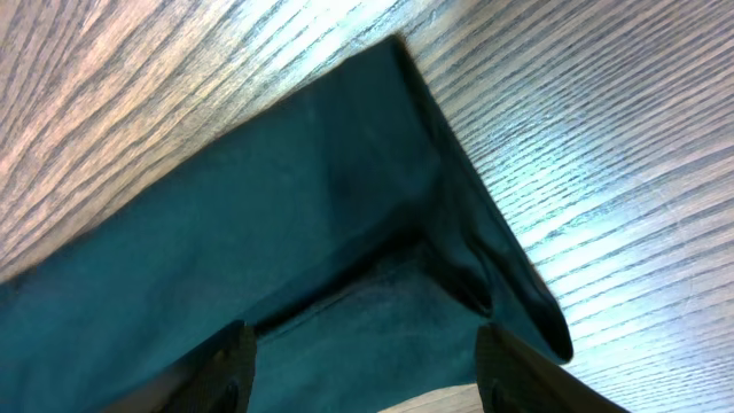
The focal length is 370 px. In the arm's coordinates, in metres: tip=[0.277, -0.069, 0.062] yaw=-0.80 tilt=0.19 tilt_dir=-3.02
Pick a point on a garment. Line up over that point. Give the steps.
Garment: at (287, 218)
Where the gripper would land: (384, 197)
Offset right in the picture ≈ -0.043 m
Offset up in the picture ≈ -0.014 m
Picture right, in the arm's axes = (cos(yaw), sin(yaw)) = (cos(-0.80), sin(-0.80)) = (0.697, -0.717)
Picture up, in the arm's axes = (-sin(yaw), cos(yaw)) = (0.717, 0.697)
Move = offset right × picture right + offset up × picture up = -0.043 × (0.697, -0.717) + (-0.014) × (0.717, 0.697) = (-0.040, 0.021) m
Goal = tip + move = (0.277, -0.069) + (-0.040, 0.021) = (0.237, -0.048) m
Distance to move = √((-0.040)² + 0.021²) = 0.045 m
Lined up already (within 0.02 m)? 0.045 ≥ 0.02, so no
